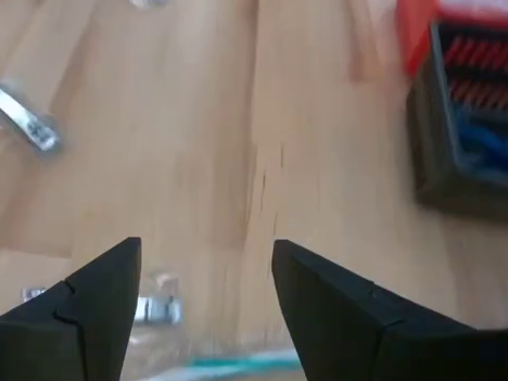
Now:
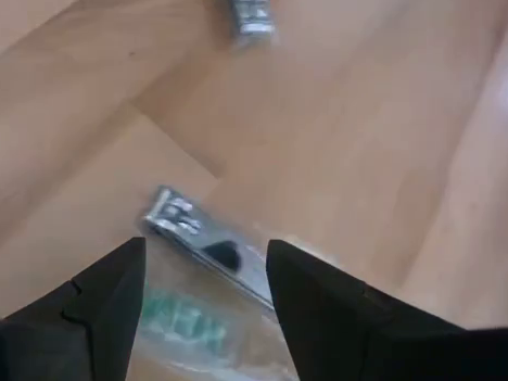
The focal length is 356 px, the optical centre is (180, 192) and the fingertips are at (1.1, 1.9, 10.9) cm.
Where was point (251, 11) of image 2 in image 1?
[40, 133]
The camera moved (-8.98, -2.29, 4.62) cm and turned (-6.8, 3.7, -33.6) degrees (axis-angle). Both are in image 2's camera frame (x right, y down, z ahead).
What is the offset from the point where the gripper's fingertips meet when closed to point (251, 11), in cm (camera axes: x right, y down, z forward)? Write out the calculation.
Same point in image 1: (40, 133)
Lens distortion: small
Without the rotation = (40, 133) rotated by (6.8, -3.7, 33.6) degrees = (81, 9)
Disparity in x = 81 - 251 = -170 px
Pixels from centre = 81 - 180 = -99 px
Depth = (focal length × move right - pixels from centre × move ahead) / disparity = (356 × (-8.98) - (-99) × 4.62) / (-170) = (-3196.88 - (-457.38)) / (-170) = -2739.5 / (-170) = 16.1 cm
Right of the camera = (x - centre x) × depth / focal length = (251 - 180) × 16.1 / 356 = 3.2 cm
Down from the camera = (y - centre y) × depth / focal length = (11 - 192) × 16.1 / 356 = -8.2 cm
From the fingertips = (right, down, depth) - fingertips = (3.2, -8.2, 16.1) - (1.1, 1.9, 10.9) = (2.1, -10.1, 5.2) cm
Is that point where the fingertips would close? no
